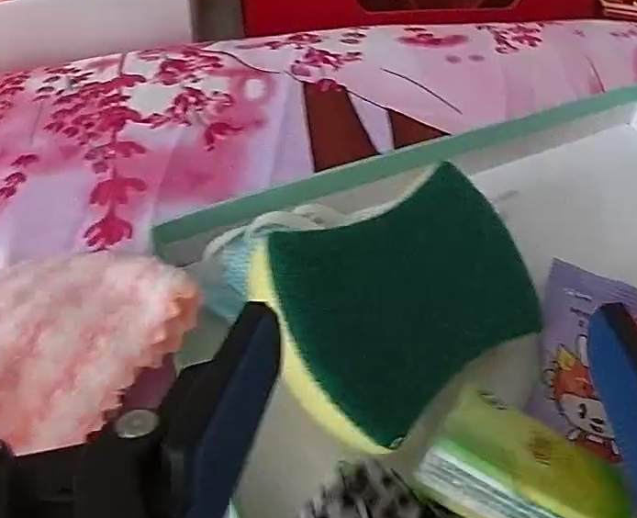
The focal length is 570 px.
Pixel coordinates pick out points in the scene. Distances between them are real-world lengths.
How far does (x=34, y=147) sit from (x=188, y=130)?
0.094m

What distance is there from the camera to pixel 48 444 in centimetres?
16.6

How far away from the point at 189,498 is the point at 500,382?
0.146 m

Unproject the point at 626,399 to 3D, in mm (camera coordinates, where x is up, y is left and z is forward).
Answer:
(-27, -53, 87)

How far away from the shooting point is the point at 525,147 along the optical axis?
11.05 inches

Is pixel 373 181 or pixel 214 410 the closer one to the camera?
pixel 214 410

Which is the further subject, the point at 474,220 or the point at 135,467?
the point at 474,220

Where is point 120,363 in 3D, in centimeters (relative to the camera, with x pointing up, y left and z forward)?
(-3.6, 6.7, 18.0)

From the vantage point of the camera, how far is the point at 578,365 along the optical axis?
0.200 m

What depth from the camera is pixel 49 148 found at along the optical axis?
29.0 centimetres

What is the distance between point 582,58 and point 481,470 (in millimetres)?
321

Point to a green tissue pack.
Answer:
(526, 473)

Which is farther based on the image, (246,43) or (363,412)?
(246,43)

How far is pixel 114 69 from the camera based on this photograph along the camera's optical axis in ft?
1.095

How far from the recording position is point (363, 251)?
0.181 meters

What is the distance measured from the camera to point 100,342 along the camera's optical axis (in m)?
0.179

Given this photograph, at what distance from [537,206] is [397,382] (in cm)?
14.6

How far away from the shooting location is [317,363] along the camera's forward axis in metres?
0.162

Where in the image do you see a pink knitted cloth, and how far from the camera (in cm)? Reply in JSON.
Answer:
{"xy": [39, 354], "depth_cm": 16.9}
